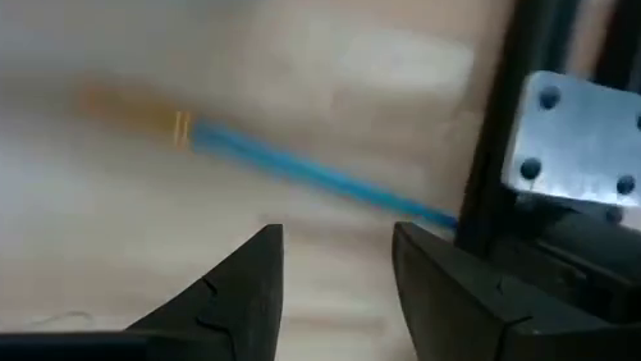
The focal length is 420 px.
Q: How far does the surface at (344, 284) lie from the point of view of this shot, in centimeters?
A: Approximately 19.8 cm.
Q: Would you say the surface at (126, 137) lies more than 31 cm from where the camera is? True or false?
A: false
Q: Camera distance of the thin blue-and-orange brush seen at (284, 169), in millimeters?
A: Roughly 178 mm.
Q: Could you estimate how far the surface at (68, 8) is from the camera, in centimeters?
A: 14.5 cm.
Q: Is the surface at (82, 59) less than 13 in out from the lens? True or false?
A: true
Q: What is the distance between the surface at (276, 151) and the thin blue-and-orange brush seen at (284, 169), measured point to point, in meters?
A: It's about 0.008 m.
